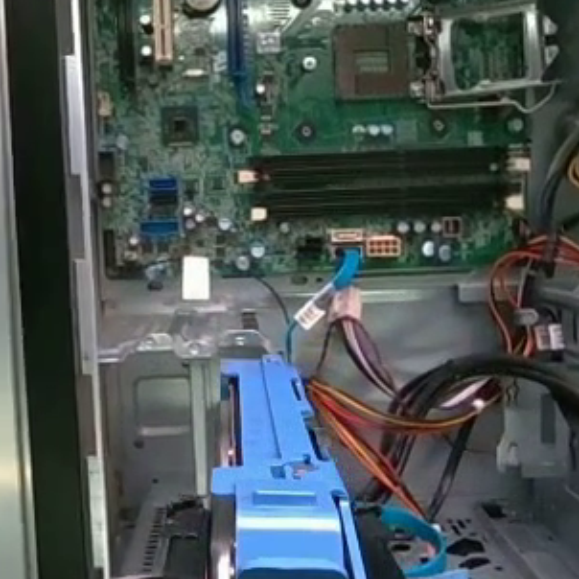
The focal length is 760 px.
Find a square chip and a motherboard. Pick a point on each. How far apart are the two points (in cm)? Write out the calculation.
Square chip: at (369, 50), depth ≈ 42.2 cm
Motherboard: at (313, 18), depth ≈ 42.4 cm
Offset in the image plane ≈ 3.6 cm
Depth offset = 42.4 − 42.2 = 0.2 cm
Total distance = √(offset in the image plane² + depth offset²) = √(3.6² + 0.2²) = 3.6 cm
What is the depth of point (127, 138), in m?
0.43
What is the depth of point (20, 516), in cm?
45.9
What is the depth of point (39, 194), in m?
0.28
